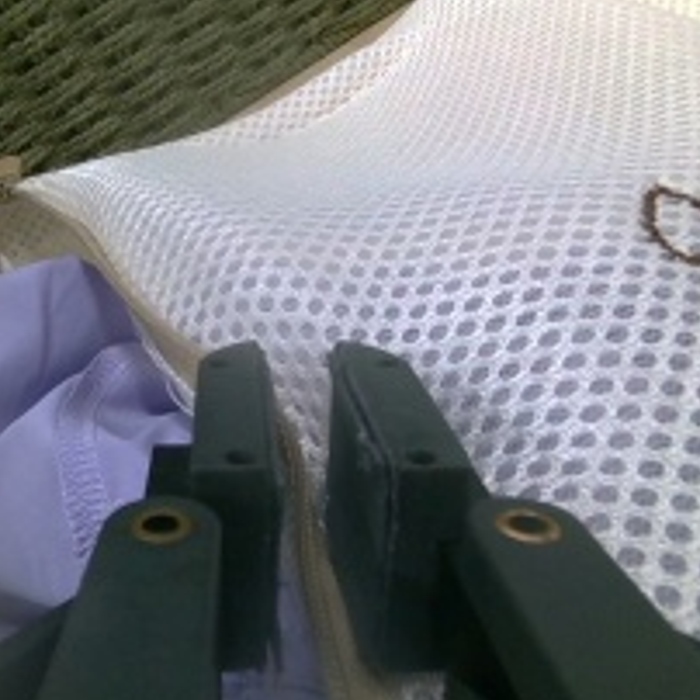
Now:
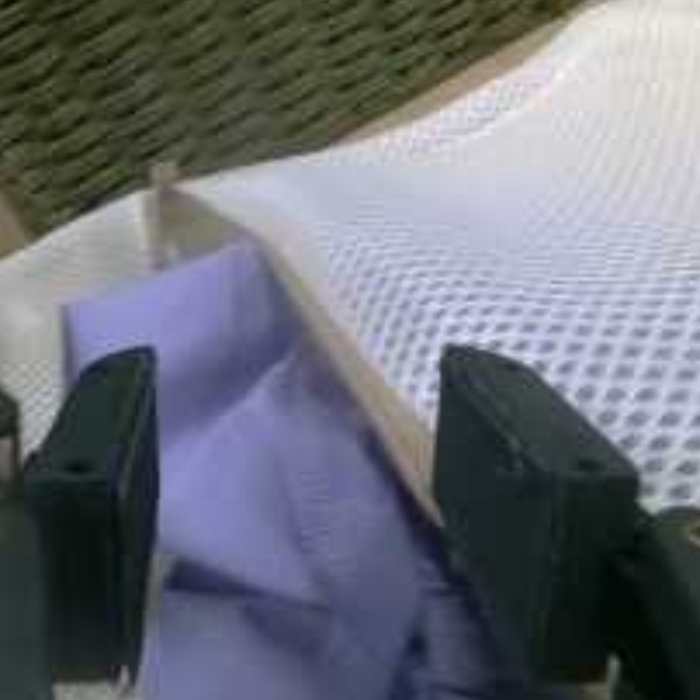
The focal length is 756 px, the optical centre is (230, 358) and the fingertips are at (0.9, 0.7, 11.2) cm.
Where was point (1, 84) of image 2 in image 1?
out of view
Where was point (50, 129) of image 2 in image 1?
out of view
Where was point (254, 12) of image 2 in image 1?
[92, 11]
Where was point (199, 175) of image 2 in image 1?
[42, 171]
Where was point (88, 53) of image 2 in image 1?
out of view
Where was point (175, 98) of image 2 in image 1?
[18, 105]
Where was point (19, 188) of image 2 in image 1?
out of view
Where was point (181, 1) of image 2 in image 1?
[11, 4]
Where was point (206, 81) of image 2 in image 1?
[50, 85]
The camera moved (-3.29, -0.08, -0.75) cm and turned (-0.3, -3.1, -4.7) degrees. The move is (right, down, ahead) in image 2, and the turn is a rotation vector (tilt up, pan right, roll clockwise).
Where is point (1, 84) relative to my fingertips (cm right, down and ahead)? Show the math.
Same point in image 1: out of view, so can't triangulate
Estimated depth ≈ 25.3 cm
Right of the camera = (x − centre x) × depth / focal length = (1 − 230) × 25.3 / 756 = -7.7 cm
Down from the camera = (y − centre y) × depth / focal length = (84 − 358) × 25.3 / 756 = -9.2 cm
From the fingertips = (right, down, depth) − fingertips = (-7.7, -9.2, 25.3) − (0.9, 0.7, 11.2) = (-8.6, -9.9, 14.1) cm
If I closed now, would that point be between the fingertips? no
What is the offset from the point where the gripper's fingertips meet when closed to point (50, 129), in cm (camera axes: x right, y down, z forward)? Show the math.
Same point in image 1: out of view, so can't triangulate
Estimated depth ≈ 26.9 cm
Right of the camera = (x − centre x) × depth / focal length = (50 − 230) × 26.9 / 756 = -6.4 cm
Down from the camera = (y − centre y) × depth / focal length = (129 − 358) × 26.9 / 756 = -8.1 cm
From the fingertips = (right, down, depth) − fingertips = (-6.4, -8.1, 26.9) − (0.9, 0.7, 11.2) = (-7.3, -8.8, 15.7) cm
If I closed now, would that point be between the fingertips? no
